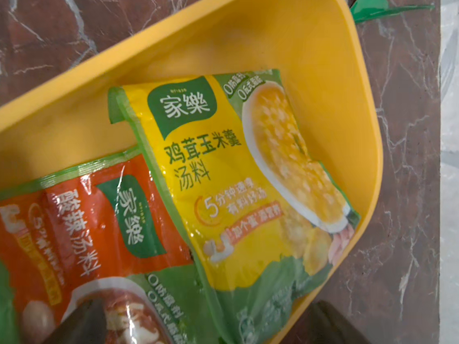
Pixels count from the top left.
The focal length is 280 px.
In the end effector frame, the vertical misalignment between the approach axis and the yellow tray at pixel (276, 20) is 8 cm up.
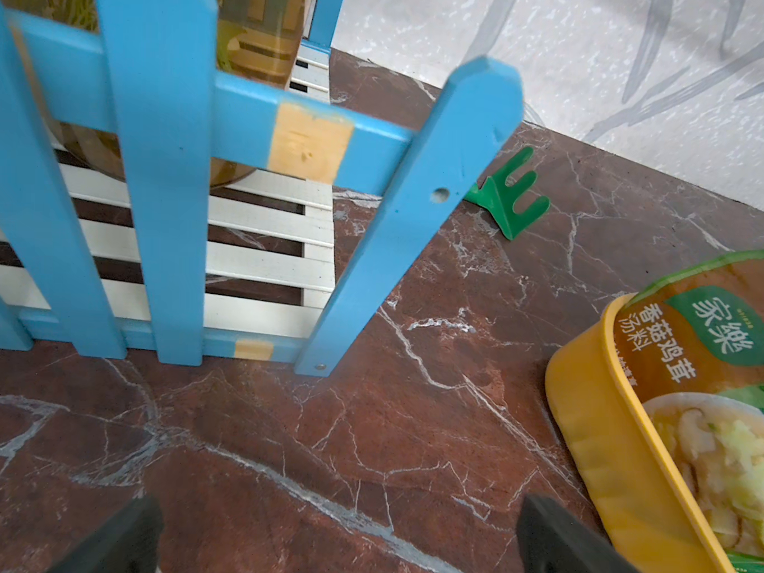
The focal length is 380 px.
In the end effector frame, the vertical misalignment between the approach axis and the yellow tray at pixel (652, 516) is 9 cm down.
